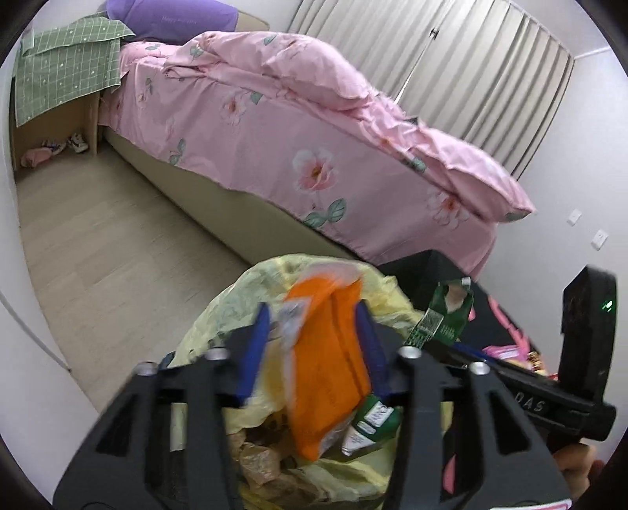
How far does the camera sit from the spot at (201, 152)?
roughly 66.8 centimeters
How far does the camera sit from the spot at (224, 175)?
roughly 66.6 centimeters
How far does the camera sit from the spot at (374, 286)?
roughly 23.7 centimeters
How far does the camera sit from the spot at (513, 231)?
roughly 138.2 centimeters
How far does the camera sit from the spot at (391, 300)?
roughly 24.0 centimeters
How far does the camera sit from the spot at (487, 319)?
roughly 30.0 centimeters
